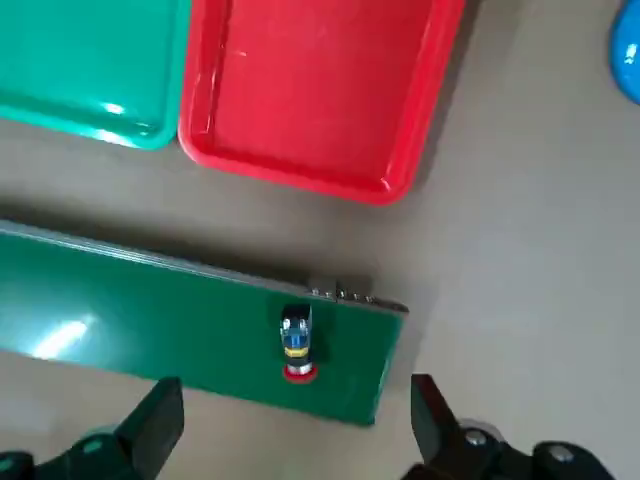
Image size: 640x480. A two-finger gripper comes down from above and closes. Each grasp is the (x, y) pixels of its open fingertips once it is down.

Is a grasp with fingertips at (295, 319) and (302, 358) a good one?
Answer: No

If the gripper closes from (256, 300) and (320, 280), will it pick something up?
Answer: No

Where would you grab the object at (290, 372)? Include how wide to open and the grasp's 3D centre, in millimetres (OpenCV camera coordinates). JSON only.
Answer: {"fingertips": [[276, 340], [320, 338]], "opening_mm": 50, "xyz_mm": [-25, 110, 434]}

